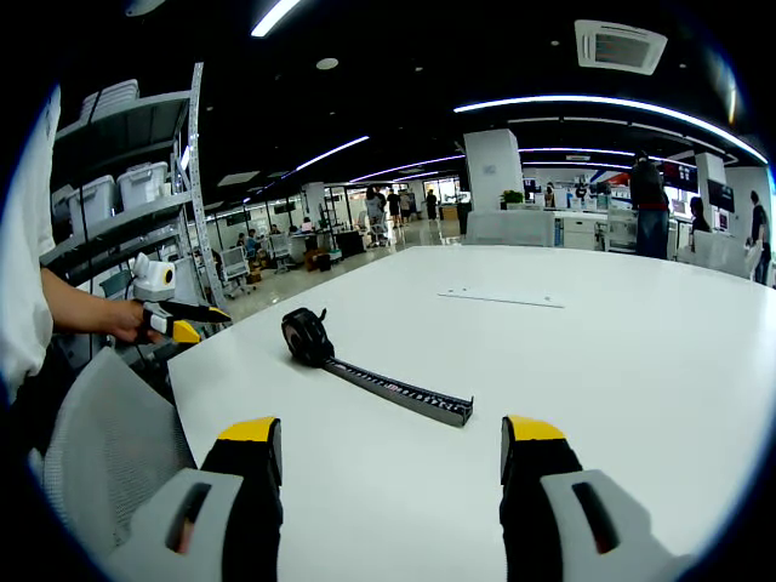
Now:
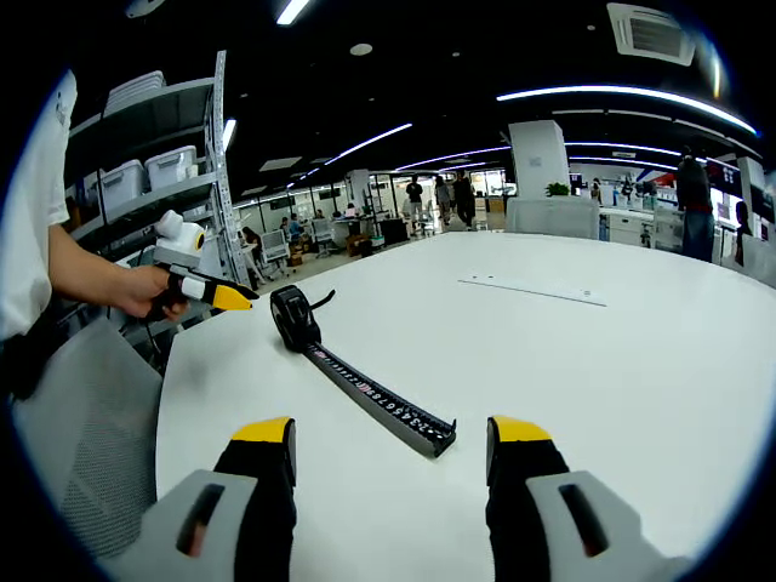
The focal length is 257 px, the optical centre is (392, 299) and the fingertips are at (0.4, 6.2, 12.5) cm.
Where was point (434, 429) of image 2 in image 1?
[459, 406]
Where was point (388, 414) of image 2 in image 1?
[420, 402]
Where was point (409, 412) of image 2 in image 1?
[435, 399]
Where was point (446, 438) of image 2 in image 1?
[468, 411]
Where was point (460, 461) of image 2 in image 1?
[480, 425]
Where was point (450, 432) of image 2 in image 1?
[469, 406]
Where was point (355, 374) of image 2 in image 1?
[380, 378]
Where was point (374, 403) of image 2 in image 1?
[405, 397]
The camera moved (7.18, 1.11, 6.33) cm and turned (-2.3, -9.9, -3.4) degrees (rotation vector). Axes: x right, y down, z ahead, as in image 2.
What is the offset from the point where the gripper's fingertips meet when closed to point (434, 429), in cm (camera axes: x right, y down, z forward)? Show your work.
In image 1: (459, 406)
Lens distortion: small
With the camera's turn undone = (459, 406) rotated by (2.3, 9.9, 3.4) degrees = (501, 405)
Disparity in x = 501 - 434 = 67 px
Pixels from centre = 501 - 392 = 109 px
Depth = (focal length × move right - pixels from centre × move ahead) / disparity = (257 × 7.18 - 109 × 6.33) / 67 = (1845.26 - 689.97) / 67 = 1155.29 / 67 = 17.2 cm
Right of the camera ≈ 3.2 cm
Down from the camera ≈ 9.6 cm
From the fingertips = (right, down, depth) - fingertips = (3.2, 9.6, 17.2) - (0.4, 6.2, 12.5) = (2.8, 3.4, 4.7) cm
Would closing now pinch that exact spot? no
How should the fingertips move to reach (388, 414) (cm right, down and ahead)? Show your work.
In image 1: (420, 402)
Lens distortion: small
With the camera's turn undone = (420, 402) rotated by (2.3, 9.9, 3.4) degrees = (459, 396)
Disparity in x = 459 - 388 = 71 px
Pixels from centre = 459 - 392 = 67 px
Depth = (focal length × move right - pixels from centre × move ahead) / disparity = (257 × 7.18 - 67 × 6.33) / 71 = (1845.26 - 424.11) / 71 = 1421.15 / 71 = 20.0 cm
Right of the camera ≈ -0.3 cm
Down from the camera ≈ 9.6 cm
From the fingertips = (right, down, depth) - fingertips = (-0.3, 9.6, 20.0) - (0.4, 6.2, 12.5) = (-0.7, 3.4, 7.5) cm
Would closing now pinch that exact spot? no
